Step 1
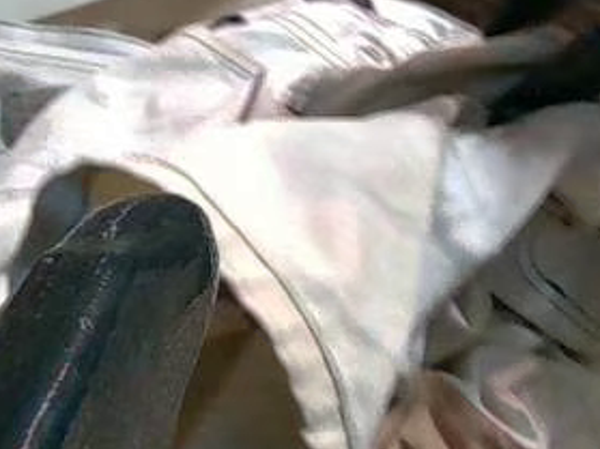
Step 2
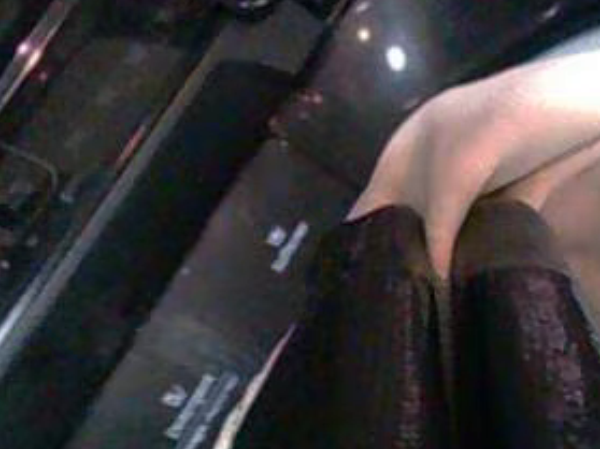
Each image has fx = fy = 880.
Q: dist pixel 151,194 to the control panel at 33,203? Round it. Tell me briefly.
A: ~0.06 m
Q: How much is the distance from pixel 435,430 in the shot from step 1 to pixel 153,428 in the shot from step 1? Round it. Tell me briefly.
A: Best guess: 0.28 m.
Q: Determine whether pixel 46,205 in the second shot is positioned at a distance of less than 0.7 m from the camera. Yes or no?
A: yes
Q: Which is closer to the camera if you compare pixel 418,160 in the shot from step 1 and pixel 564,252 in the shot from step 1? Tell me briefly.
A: Pixel 418,160 in the shot from step 1.
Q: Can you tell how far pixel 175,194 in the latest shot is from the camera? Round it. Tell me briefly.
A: Estimated at 0.45 m.
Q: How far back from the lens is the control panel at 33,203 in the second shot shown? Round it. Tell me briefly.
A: 0.40 m or so.
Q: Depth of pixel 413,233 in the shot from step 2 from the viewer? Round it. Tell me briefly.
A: Its depth is about 0.08 m.
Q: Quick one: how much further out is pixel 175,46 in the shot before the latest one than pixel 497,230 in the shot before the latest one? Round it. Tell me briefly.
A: It's 0.14 m farther away.
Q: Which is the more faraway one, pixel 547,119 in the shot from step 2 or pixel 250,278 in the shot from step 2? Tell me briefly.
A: I'd go with pixel 250,278 in the shot from step 2.
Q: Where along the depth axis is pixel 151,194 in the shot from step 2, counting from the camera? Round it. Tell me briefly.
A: 0.44 m.
